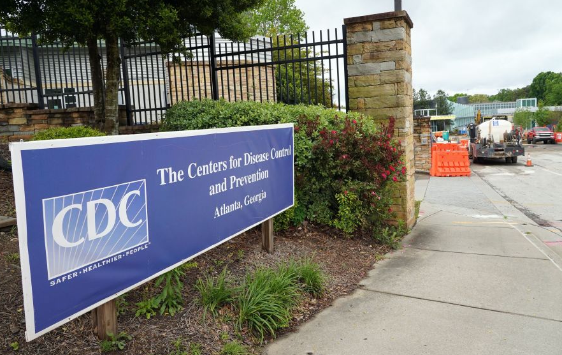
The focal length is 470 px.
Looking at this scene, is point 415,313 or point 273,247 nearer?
point 415,313

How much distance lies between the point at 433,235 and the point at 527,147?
4045cm

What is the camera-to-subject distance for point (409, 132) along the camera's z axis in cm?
786

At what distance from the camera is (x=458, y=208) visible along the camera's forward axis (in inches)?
442

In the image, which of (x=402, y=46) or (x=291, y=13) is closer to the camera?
(x=402, y=46)

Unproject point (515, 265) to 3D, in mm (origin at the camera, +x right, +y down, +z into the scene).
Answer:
(2979, 1112, 5925)

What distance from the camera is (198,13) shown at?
736cm

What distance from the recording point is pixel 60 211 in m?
2.56

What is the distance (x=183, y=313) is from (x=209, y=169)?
118 cm

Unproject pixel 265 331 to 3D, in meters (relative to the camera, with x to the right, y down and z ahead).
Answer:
(-0.13, 1.29, 3.90)

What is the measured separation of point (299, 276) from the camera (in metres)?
4.62

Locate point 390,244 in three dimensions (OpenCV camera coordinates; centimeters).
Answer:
(159, 98, 677)

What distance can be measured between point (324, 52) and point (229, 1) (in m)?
1.99

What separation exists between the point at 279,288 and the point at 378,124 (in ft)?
13.5

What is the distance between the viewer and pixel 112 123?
7.59 meters

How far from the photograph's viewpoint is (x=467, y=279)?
17.5 feet

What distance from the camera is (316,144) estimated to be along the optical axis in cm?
623

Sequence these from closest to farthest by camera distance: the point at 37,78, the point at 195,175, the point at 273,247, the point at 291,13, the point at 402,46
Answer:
the point at 195,175 < the point at 273,247 < the point at 402,46 < the point at 37,78 < the point at 291,13

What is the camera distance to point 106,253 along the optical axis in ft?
9.42

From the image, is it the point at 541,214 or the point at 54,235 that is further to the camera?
the point at 541,214

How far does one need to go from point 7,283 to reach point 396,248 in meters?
4.89

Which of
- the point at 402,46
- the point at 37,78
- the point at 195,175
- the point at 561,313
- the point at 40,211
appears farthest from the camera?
the point at 37,78

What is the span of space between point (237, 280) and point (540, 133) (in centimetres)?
5153
